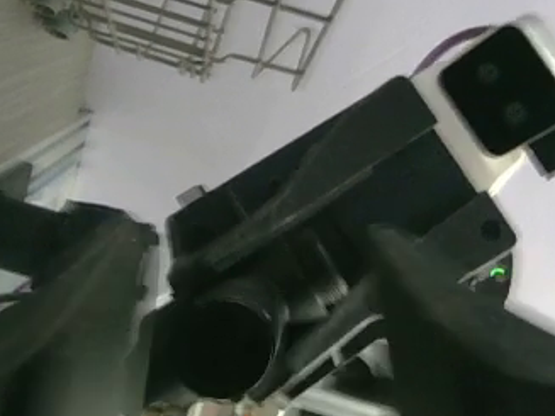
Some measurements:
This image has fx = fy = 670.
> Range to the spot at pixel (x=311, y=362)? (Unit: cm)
17.3 centimeters
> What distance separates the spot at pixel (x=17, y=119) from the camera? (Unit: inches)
23.8 inches
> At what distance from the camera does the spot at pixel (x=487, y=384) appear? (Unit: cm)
6.7 centimeters
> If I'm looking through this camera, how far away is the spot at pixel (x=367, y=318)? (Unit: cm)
18.2 centimeters
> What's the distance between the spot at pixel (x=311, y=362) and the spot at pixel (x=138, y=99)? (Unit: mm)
726 millimeters
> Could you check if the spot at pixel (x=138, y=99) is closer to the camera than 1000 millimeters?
yes
